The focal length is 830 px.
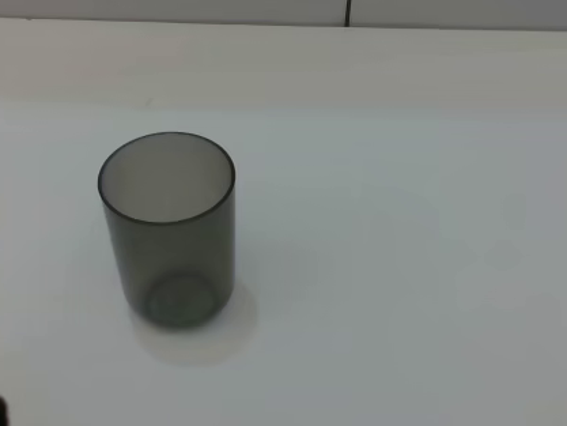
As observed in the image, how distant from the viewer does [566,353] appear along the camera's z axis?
1.521 feet

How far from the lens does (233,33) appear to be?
707mm

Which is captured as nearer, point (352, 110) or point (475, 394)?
point (475, 394)

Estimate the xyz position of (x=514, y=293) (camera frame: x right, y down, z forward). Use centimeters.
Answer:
(13.6, 4.7, 49.4)

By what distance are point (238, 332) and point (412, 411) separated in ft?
0.343

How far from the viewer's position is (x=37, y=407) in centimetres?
42.8

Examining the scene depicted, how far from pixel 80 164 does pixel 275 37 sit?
0.719ft

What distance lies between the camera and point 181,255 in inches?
16.19

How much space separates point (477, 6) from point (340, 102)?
17.9cm

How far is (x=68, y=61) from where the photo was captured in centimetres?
66.7

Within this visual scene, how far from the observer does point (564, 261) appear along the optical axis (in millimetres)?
513

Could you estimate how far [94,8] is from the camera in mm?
736

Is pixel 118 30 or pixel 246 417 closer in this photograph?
pixel 246 417

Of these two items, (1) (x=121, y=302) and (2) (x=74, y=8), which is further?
(2) (x=74, y=8)

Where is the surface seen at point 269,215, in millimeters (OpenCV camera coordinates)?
(-9, 2, 537)

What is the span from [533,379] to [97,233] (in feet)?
0.893

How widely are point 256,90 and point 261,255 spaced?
18.0cm

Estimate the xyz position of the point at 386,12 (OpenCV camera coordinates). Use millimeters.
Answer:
(90, -175, 729)

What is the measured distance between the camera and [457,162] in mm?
581

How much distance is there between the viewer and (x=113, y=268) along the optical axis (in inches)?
19.65

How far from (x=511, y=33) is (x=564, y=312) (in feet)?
1.021
